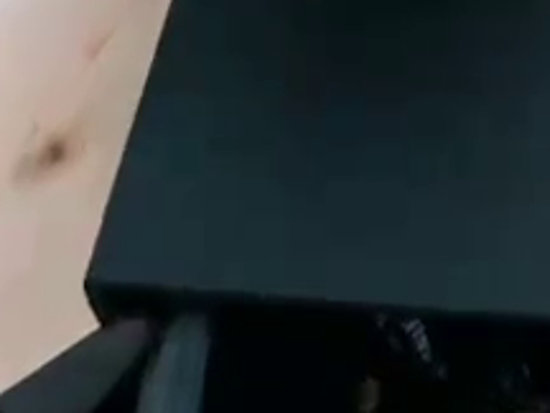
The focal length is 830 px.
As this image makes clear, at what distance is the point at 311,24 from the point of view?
0.11 m

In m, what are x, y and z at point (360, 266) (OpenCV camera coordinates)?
(0.009, 0.006, 0.088)

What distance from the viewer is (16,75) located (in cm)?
16.4

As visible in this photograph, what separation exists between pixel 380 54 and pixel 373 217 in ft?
0.08

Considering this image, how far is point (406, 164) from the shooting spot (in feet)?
0.31

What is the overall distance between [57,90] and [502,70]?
0.299 feet

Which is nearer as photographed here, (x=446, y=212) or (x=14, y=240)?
(x=446, y=212)

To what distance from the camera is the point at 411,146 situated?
0.10 meters

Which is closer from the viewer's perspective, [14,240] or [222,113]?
[222,113]

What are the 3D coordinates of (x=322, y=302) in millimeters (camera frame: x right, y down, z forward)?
(5, 10, 86)

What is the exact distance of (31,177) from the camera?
0.483 ft

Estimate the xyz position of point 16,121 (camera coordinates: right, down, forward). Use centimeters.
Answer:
(-4.9, -1.6, 15.6)

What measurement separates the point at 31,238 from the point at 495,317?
0.277 feet

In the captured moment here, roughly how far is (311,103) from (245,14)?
0.059 feet

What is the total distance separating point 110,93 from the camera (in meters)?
0.16

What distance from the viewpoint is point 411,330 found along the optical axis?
87 mm

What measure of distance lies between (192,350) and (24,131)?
85mm

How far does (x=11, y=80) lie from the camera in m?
0.16

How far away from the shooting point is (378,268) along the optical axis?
0.287ft
